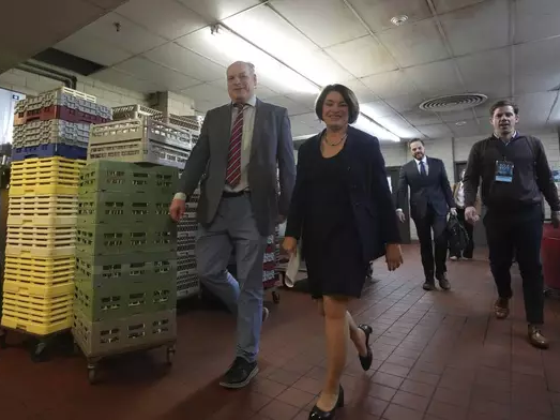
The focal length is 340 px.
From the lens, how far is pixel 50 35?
3.34 meters

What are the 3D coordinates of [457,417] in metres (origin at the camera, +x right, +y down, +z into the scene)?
(0.74, 0.87, 1.40)

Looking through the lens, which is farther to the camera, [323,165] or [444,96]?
[444,96]

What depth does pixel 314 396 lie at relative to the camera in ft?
5.22

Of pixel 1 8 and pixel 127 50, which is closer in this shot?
pixel 1 8

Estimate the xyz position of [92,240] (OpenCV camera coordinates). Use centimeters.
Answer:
(-98, 16, 181)

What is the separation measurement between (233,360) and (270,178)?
1.01m

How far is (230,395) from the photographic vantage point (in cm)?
161

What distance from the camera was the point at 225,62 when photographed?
15.7 feet

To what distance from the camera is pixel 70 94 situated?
2.35 metres

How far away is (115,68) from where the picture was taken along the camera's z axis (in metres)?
4.97

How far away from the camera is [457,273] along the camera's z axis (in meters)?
5.01

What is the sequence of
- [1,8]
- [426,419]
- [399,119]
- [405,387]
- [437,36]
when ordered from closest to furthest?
[426,419]
[405,387]
[1,8]
[437,36]
[399,119]

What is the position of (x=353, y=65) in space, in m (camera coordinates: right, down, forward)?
(1.09, -2.11, 4.95)

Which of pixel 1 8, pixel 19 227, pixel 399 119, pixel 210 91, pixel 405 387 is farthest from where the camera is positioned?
pixel 399 119

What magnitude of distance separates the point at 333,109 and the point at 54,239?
6.02 feet

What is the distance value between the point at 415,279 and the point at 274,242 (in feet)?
7.33

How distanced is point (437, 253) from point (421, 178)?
0.92 metres

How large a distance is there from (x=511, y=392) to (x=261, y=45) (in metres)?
4.24

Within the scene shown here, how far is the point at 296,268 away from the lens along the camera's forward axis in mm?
1548

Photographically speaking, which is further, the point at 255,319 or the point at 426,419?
the point at 255,319

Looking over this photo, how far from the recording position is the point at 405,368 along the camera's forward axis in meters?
1.88

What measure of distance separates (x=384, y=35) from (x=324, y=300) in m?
3.80
